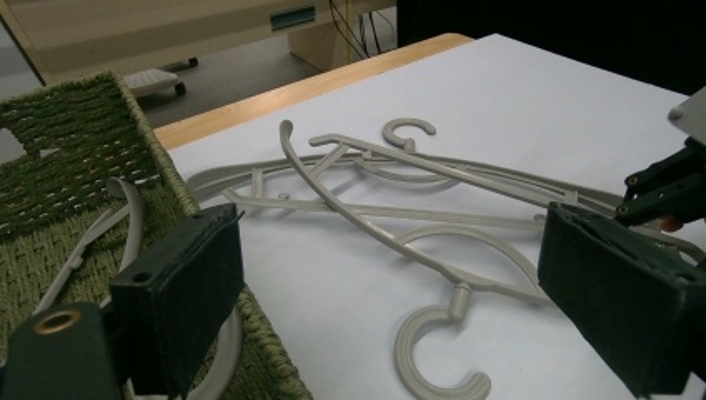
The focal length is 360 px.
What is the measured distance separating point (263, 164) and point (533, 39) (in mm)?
947

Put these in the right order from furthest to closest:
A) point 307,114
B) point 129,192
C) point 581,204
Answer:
point 307,114 > point 581,204 > point 129,192

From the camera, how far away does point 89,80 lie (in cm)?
28.7

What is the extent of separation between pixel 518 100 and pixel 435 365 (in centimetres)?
39.3

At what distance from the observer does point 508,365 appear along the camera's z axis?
9.24 inches

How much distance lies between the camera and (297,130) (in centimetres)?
44.3

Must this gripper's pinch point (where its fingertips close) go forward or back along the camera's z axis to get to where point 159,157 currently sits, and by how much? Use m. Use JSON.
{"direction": "forward", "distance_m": 0.095}

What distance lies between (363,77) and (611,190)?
0.389m

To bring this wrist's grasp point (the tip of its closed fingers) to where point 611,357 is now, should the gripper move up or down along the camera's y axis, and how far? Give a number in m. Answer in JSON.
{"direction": "down", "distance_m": 0.025}

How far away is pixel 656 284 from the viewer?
0.206 ft

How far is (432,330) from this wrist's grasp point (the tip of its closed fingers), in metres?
0.170

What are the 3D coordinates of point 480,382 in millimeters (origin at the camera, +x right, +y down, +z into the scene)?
(80, 115, 226)

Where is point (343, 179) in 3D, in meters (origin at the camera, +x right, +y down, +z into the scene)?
(-0.010, -0.022, 0.375)

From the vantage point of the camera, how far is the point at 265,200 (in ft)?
1.072

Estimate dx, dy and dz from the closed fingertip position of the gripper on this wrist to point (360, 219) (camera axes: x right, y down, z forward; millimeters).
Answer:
(-4, 9, 192)

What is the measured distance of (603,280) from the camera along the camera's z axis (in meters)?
0.075

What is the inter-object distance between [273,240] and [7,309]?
0.639ft

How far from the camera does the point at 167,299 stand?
0.064 meters

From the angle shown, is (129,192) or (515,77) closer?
(129,192)

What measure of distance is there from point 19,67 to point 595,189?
4.781 feet

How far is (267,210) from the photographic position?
0.343m

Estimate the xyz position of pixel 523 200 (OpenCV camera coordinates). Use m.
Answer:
(0.149, 0.001, 0.316)

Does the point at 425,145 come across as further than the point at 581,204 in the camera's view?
Yes

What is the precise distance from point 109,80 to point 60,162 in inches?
3.28

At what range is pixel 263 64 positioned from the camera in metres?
2.059

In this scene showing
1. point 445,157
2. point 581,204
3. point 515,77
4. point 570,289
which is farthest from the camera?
point 515,77
